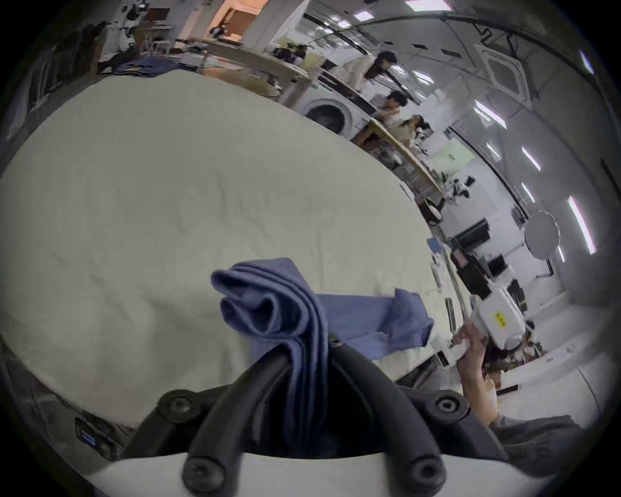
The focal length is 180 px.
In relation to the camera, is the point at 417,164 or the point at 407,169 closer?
the point at 417,164

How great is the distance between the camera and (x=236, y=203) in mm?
303

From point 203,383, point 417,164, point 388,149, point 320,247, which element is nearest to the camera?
point 203,383

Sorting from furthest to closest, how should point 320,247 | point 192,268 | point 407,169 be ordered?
point 407,169 → point 320,247 → point 192,268

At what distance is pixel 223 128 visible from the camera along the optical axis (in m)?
0.383

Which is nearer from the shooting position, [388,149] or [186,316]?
[186,316]

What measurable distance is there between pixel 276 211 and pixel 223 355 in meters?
0.265

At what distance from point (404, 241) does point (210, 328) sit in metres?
0.693

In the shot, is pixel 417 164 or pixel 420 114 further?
pixel 420 114

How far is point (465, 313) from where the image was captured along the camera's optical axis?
4.110 feet

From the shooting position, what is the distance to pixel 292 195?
1.315 ft

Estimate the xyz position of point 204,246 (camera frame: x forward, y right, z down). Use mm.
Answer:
(236, -151, -4)

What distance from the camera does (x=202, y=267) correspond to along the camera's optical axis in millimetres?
221

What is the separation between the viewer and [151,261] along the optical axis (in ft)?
0.588

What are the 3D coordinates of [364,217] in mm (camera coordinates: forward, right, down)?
(553, 168, -98)

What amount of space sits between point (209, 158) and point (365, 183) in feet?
1.999

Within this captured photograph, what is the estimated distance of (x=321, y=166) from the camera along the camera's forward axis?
0.562 m

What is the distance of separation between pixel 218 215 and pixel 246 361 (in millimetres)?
221

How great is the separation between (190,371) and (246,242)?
7.96 inches

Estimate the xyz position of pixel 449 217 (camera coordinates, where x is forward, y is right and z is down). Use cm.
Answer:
(397.9, 370.0, -83.9)

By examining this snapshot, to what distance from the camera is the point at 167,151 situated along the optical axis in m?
0.254

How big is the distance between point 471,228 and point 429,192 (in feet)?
5.124

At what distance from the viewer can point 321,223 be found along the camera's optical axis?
41.3 cm
